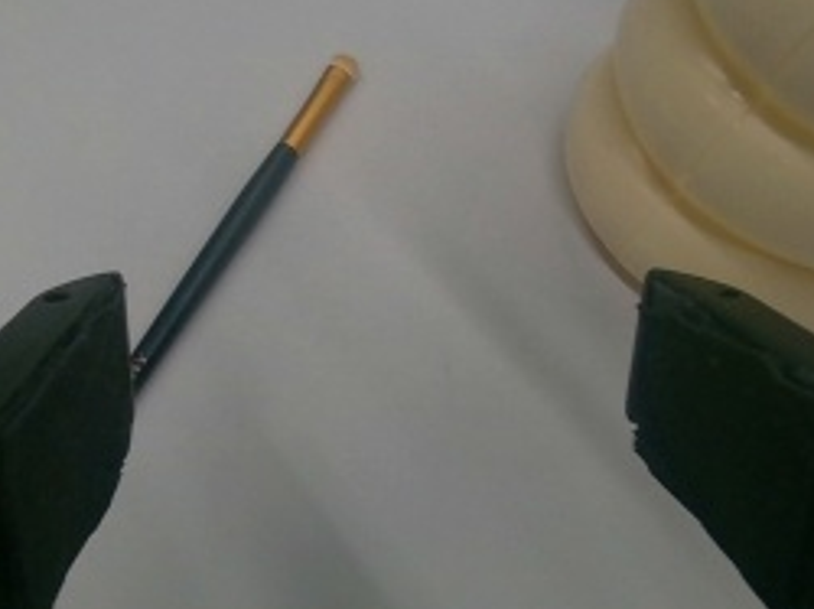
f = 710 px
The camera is 16 centimeters above the work surface.
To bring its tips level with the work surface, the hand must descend 6 centimeters.
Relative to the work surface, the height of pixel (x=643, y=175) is 3 centimeters.
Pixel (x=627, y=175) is 3 centimeters above the work surface.
